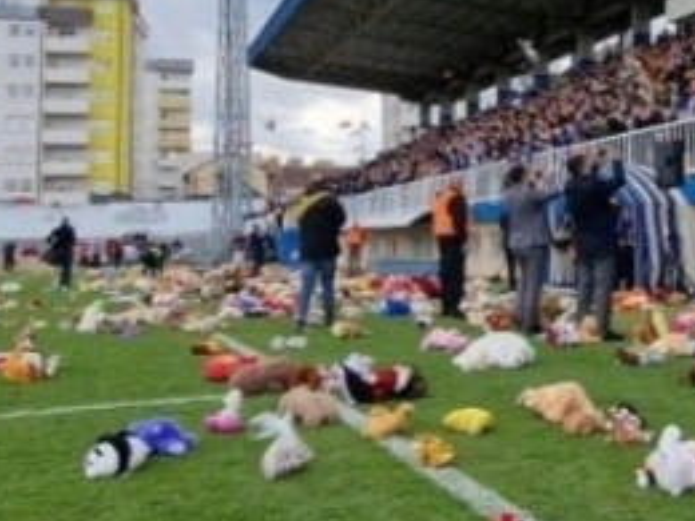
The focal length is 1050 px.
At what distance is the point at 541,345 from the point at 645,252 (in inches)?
241

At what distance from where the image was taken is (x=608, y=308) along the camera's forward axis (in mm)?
10210

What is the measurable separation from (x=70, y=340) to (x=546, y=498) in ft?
28.8

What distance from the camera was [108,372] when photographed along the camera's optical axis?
926 centimetres

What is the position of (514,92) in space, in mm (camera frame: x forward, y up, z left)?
(41164, 6711, -6696)

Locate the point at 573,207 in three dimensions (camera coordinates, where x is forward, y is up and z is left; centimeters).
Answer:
(1017, 52, -223)

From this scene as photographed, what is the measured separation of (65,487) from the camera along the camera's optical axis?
200 inches

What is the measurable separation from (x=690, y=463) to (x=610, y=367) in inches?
151

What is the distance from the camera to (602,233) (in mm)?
10140

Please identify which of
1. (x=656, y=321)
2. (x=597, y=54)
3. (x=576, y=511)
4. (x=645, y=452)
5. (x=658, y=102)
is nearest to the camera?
(x=576, y=511)

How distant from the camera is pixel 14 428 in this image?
6.67 metres

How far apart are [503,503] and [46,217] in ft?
155

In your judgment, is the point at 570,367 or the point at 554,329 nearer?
the point at 570,367

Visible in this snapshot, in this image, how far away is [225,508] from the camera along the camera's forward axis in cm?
451

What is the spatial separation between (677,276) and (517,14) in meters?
27.5

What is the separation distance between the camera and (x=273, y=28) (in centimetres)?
4585

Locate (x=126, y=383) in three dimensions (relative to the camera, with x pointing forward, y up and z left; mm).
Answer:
(8516, -912, 1630)

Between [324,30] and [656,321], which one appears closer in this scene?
[656,321]

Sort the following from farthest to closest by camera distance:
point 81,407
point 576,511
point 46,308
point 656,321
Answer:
point 46,308, point 656,321, point 81,407, point 576,511

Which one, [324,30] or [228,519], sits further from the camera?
[324,30]

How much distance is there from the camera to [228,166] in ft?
130

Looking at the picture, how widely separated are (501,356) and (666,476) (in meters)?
3.89

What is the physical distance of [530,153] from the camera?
24.6 meters
